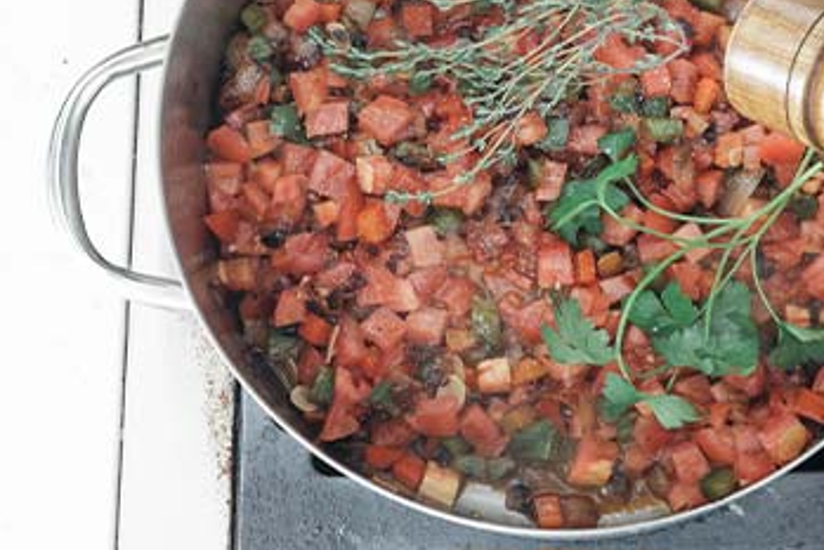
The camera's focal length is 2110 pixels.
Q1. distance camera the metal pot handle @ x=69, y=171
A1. About 0.776 metres

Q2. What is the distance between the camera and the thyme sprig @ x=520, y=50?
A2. About 0.840 metres

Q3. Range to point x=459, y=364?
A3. About 0.822 metres

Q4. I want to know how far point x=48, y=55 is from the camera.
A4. About 0.909 metres

